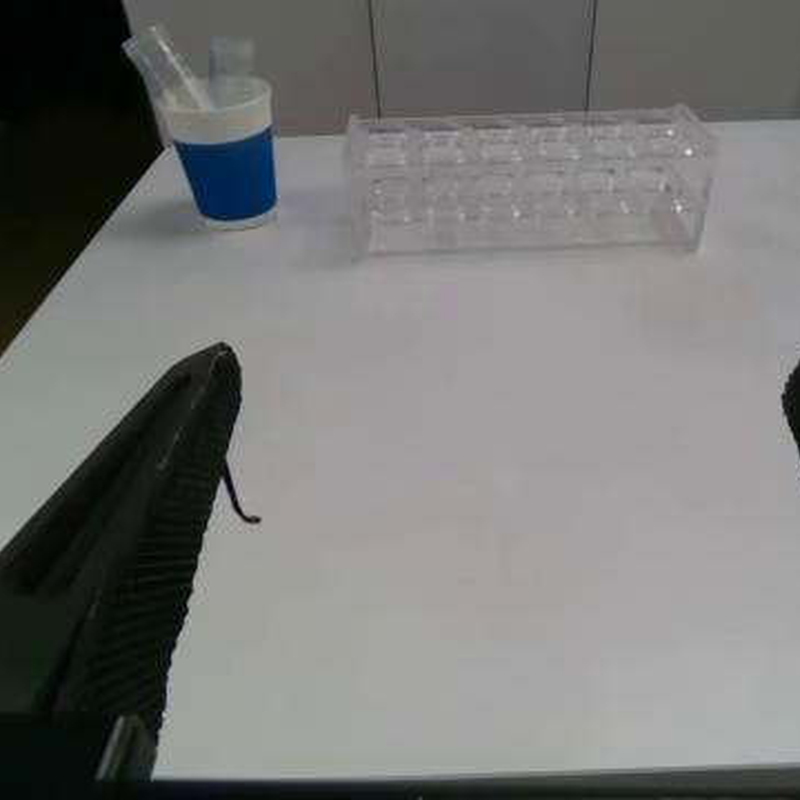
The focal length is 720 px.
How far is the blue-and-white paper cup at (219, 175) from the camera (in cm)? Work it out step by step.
Physical size: about 10.5 cm
Edge pixels: (214, 81), (223, 228)
Apparent size = sqrt((223 - 214)^2 + (228 - 81)^2) = 147 px
Distance = focal length * physical size / apparent size = 720 * 10.5 / 147 = 51.4 cm
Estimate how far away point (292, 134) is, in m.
1.356
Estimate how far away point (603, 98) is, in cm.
135.6
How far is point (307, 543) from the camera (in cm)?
30.9
